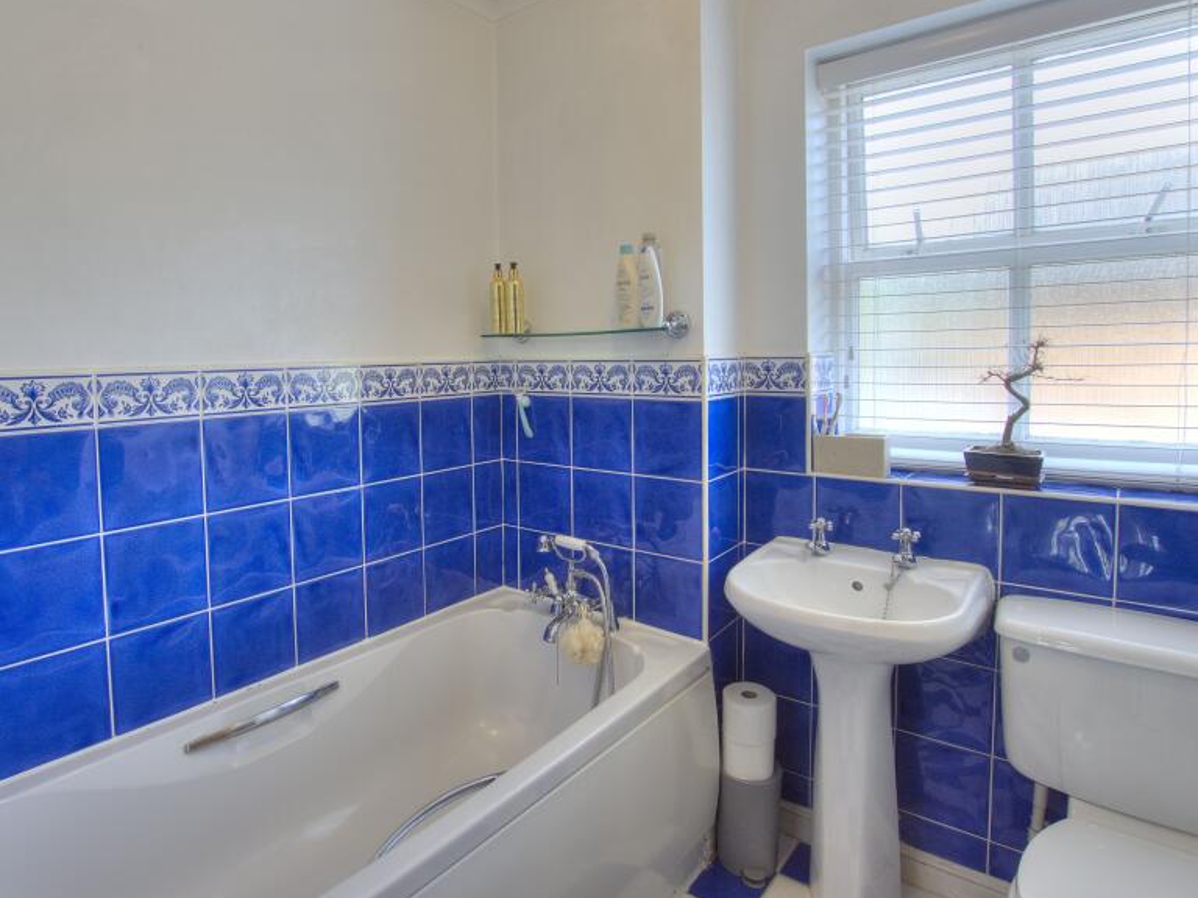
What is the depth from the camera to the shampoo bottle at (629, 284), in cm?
179.7
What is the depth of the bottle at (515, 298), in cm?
204.1
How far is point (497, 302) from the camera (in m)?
2.064
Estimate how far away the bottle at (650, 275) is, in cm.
175.7
